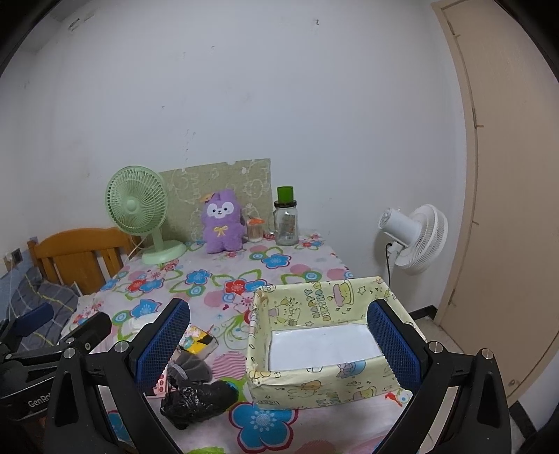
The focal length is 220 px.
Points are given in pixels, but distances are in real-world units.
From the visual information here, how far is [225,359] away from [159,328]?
26.1 centimetres

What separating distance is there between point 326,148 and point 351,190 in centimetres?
19.2

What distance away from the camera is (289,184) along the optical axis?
2.516ft

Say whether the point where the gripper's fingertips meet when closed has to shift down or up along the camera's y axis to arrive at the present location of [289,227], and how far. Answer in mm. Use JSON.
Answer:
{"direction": "up", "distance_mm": 76}

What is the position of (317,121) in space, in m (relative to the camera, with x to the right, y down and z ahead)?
(0.145, -0.432, 0.690)

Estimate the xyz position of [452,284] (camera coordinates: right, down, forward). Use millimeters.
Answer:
(1044, 268, 953)

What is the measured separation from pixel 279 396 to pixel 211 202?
2.092 feet

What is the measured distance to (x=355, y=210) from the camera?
2.711 ft

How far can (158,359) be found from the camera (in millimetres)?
69

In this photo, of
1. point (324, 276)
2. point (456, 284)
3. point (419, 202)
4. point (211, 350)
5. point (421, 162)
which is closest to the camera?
point (211, 350)

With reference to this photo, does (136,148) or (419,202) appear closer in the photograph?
(136,148)

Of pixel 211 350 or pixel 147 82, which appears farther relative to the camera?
pixel 147 82

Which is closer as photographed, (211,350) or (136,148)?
(211,350)

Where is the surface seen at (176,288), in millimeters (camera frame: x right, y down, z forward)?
(-250, 121, 482)

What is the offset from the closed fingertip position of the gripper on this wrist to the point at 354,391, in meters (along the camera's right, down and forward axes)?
(0.085, 0.135, 0.058)

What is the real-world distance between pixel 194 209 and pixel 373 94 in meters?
0.844

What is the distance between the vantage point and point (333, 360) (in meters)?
0.270

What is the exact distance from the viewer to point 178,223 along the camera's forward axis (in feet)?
2.515

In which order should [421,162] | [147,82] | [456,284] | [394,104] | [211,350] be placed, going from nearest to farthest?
[211,350] < [147,82] < [394,104] < [421,162] < [456,284]

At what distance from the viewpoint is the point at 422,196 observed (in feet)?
2.737

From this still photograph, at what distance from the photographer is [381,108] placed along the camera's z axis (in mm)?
682

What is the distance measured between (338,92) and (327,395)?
0.882m

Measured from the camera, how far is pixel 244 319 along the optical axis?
0.380 meters

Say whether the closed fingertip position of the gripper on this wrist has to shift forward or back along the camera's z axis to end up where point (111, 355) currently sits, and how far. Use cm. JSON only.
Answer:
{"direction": "back", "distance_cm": 7.5}

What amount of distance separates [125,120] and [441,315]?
1.972 metres

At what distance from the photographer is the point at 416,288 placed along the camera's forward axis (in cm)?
103.0

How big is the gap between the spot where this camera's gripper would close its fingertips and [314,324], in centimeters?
22.6
